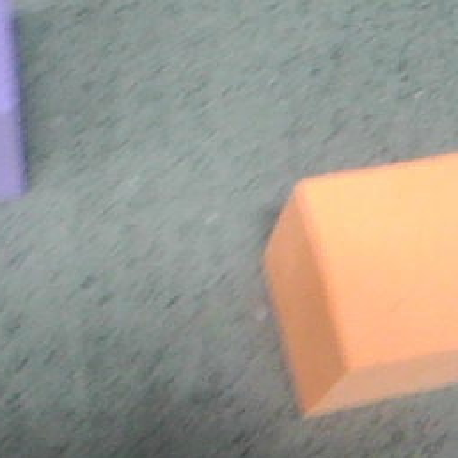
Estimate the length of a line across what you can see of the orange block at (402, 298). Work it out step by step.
Real size ≈ 7.7 cm
Endpoints: (370, 168), (425, 390)
Size in pixels = √((425 − 370)² + (390 − 168)²) = 229 px
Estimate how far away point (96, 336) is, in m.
0.30
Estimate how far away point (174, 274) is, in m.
0.32
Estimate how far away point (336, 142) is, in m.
0.34
